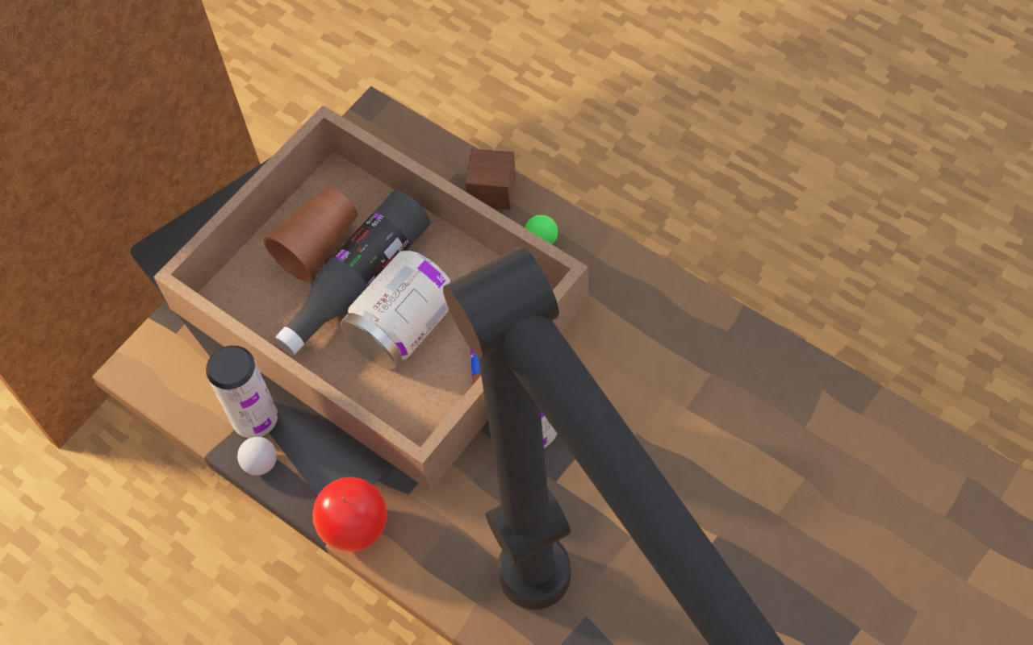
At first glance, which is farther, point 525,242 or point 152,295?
point 152,295

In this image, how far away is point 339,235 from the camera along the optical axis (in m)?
1.786

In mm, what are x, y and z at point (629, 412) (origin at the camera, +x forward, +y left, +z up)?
(1700, -128, -102)

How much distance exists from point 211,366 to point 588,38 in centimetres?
135.4

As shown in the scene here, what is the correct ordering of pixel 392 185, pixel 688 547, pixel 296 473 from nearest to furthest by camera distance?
pixel 688 547
pixel 296 473
pixel 392 185

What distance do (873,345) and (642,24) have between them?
75.8 cm

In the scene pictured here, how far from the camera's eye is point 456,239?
1820mm

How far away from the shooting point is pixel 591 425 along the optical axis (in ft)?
3.483

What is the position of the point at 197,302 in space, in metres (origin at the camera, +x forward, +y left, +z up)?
(1.714, 0.364, 0.023)

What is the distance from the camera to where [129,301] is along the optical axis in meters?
2.352

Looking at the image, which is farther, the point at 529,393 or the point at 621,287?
the point at 621,287

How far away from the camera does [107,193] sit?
216.2cm

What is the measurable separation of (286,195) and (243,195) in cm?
8.3

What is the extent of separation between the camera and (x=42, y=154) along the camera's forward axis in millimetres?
2000

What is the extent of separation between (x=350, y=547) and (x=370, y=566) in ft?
0.145

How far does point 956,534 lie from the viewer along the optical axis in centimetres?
160.8

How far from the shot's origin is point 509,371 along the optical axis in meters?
1.131
